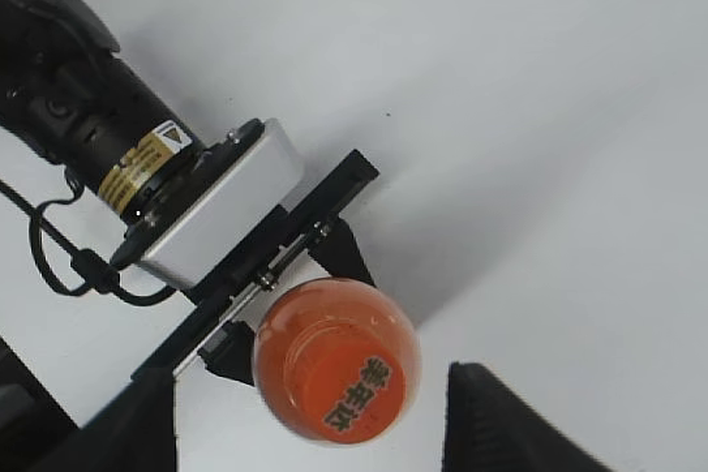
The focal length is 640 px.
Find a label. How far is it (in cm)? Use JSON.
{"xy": [166, 141], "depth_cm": 29.6}
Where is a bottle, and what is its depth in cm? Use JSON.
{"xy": [337, 347], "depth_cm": 17.0}
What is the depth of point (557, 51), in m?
0.41
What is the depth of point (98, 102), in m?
0.29
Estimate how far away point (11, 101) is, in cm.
28.4
